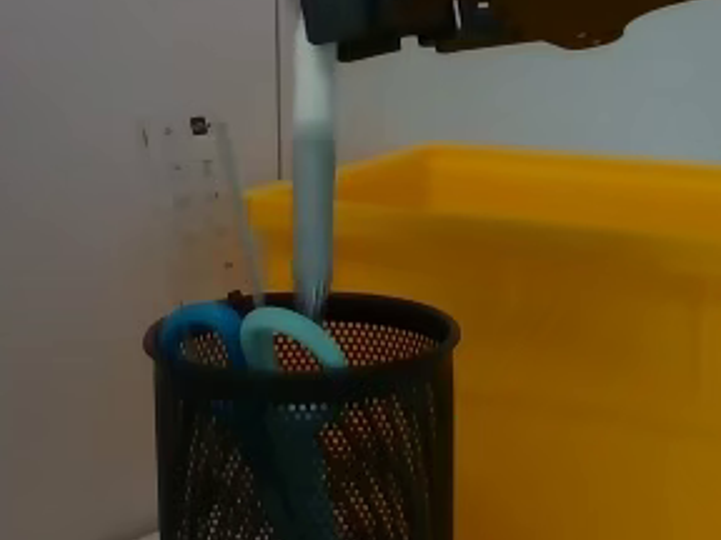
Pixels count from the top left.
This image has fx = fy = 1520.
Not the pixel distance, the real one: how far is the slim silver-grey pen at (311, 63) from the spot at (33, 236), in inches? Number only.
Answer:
5.1
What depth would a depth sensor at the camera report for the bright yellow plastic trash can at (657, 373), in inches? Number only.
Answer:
17.9
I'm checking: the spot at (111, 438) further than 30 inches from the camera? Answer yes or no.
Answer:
No
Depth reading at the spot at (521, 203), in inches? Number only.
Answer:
23.6
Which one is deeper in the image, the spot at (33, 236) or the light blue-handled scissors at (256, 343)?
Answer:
spot at (33, 236)
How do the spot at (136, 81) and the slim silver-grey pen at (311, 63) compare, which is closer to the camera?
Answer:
slim silver-grey pen at (311, 63)
